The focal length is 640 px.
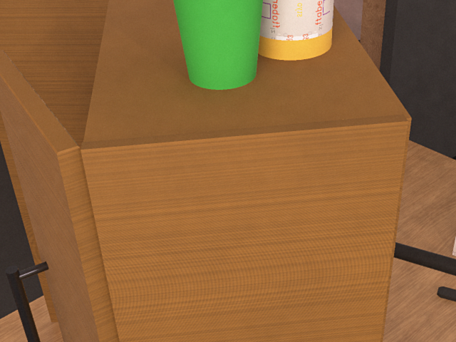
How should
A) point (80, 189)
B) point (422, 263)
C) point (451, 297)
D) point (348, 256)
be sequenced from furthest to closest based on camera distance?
point (451, 297)
point (422, 263)
point (348, 256)
point (80, 189)

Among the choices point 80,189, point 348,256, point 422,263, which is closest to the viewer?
point 80,189

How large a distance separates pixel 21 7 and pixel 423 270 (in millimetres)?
725

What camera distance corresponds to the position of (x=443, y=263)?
2.827 feet

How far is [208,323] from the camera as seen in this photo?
1.493 ft

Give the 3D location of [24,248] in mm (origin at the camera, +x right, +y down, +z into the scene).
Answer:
(-662, 252, 2093)

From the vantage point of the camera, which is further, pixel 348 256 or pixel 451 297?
pixel 451 297

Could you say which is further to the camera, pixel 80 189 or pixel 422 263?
pixel 422 263

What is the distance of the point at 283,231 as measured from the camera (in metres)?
0.41

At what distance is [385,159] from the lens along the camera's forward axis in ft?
1.28

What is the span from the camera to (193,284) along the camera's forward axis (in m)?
0.43

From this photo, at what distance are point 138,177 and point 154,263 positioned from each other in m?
0.07

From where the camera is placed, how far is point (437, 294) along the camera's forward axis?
0.99 meters

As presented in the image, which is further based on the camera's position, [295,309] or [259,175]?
[295,309]

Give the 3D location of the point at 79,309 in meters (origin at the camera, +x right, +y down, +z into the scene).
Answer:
(-0.113, 0.106, 0.491)

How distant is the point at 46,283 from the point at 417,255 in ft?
1.74

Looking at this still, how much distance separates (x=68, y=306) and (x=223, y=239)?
19.5cm

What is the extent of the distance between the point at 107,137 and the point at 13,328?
0.70 metres

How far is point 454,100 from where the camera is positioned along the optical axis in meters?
2.24

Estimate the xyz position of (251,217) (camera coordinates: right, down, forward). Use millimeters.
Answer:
(15, 30, 407)

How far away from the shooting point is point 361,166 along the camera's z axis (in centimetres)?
39.3

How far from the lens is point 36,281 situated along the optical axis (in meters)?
1.96

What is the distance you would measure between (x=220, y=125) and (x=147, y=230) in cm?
8.2
